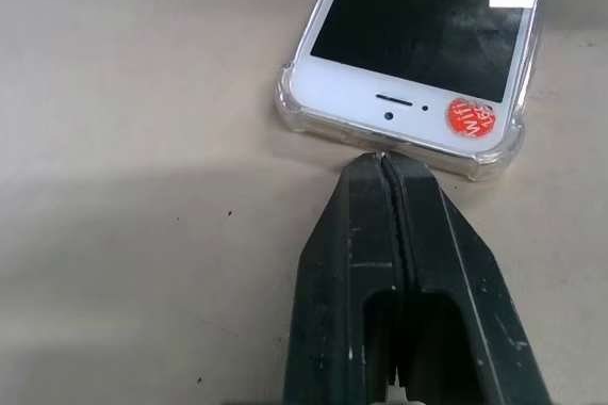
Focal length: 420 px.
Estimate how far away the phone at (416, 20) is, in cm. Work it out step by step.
Physical size ≈ 6.0 cm
Edges: (316, 4), (538, 40)
Apparent size = √((538 - 316)² + (40 - 4)²) = 225 px
Distance from the camera = focal length · physical size / apparent size = 420 · 6.0 / 225 = 11.2 cm
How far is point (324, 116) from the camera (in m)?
0.103
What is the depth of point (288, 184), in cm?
10.5
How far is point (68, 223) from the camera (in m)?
0.103
